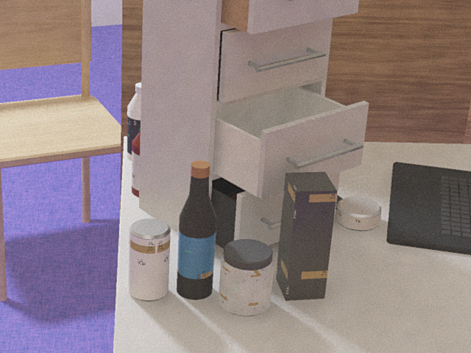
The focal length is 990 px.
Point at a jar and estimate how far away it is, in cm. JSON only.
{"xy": [246, 277], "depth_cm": 154.5}
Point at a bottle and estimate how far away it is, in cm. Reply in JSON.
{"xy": [196, 237], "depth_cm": 156.8}
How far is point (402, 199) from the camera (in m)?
1.973
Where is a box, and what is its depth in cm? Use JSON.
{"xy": [305, 235], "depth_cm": 158.3}
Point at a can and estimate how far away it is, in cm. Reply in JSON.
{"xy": [149, 259], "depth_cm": 156.7}
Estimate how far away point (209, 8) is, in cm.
159.2
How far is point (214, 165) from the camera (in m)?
1.714
